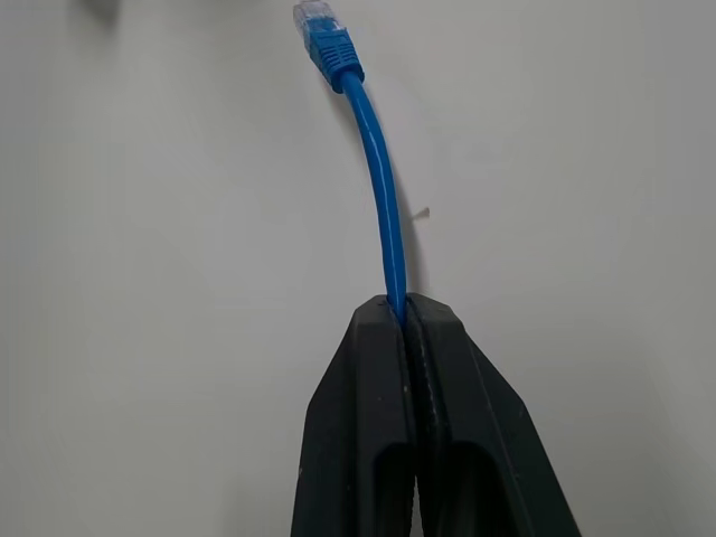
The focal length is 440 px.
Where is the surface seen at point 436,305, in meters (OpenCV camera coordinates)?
(0.016, 0.007, 0.088)

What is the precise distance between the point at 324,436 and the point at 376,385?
1.0 centimetres

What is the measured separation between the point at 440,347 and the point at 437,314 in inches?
0.43

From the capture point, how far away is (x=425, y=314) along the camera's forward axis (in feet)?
0.265

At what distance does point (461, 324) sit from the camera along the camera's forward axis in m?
0.077

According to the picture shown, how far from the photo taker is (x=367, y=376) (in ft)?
0.218

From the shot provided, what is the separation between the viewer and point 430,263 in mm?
115

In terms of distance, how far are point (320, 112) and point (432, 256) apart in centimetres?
5.5

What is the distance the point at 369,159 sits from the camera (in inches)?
3.96

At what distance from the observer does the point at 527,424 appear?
0.208ft

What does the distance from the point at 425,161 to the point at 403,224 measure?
0.020m

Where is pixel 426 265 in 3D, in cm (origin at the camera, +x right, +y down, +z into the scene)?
(1.9, -0.2, 11.5)

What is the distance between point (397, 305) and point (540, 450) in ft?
0.124

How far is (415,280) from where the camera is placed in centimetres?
11.4

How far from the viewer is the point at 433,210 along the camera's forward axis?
0.119 meters

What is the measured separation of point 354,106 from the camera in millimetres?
108

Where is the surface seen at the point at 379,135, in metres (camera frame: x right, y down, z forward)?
(0.006, -0.032, 0.102)

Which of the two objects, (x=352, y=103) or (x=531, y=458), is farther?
(x=352, y=103)

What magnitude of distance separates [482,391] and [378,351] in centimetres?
1.7
